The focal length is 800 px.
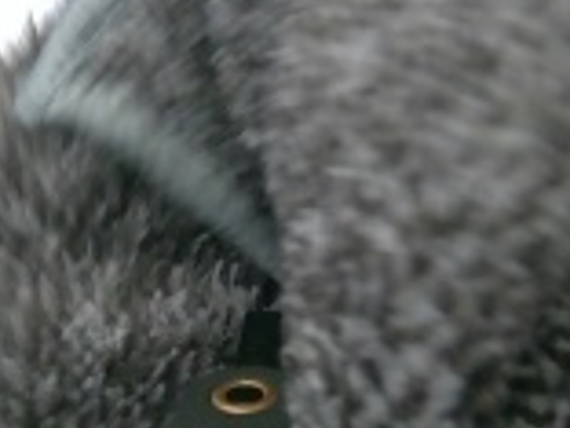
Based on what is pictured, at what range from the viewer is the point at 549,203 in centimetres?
6.8

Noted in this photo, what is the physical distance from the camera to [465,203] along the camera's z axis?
6.8 centimetres

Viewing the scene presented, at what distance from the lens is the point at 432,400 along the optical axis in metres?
0.066

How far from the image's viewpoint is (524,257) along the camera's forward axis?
0.220ft
